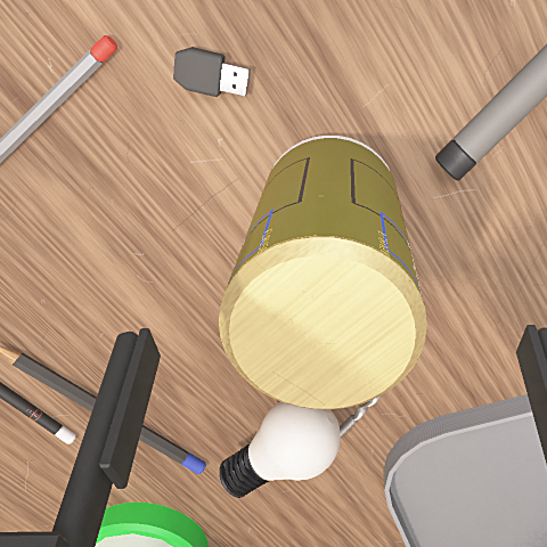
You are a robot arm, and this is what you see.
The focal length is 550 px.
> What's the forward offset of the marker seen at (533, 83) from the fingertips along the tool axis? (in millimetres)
137 millimetres ahead.
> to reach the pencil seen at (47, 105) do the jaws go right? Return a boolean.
false
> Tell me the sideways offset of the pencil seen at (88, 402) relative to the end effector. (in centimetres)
I'd say 15 centimetres left.
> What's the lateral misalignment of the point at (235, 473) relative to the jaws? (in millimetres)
64 millimetres left, roughly.
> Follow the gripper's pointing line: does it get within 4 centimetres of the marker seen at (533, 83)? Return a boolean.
false
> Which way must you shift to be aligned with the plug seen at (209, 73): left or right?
Left.
